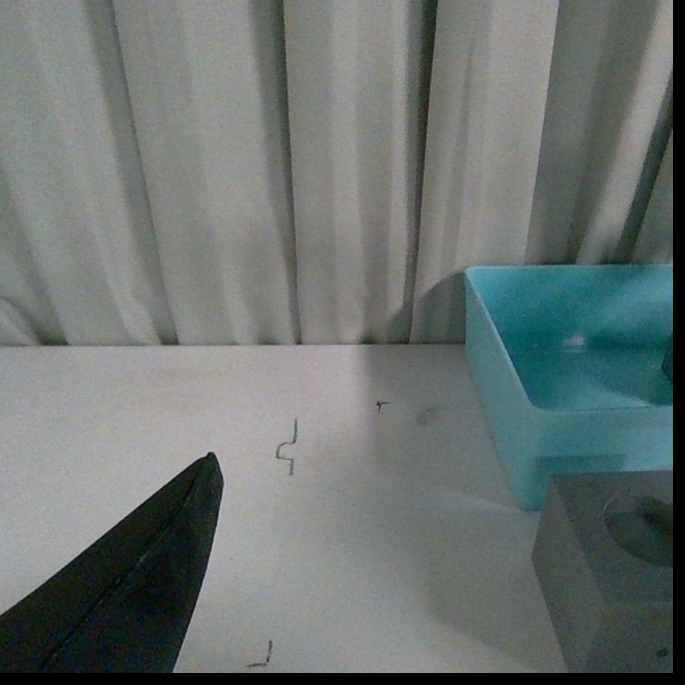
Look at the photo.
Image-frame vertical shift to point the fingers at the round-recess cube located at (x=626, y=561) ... down
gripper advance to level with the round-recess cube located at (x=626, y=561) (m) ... 0.115
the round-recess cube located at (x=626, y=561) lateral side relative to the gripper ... right
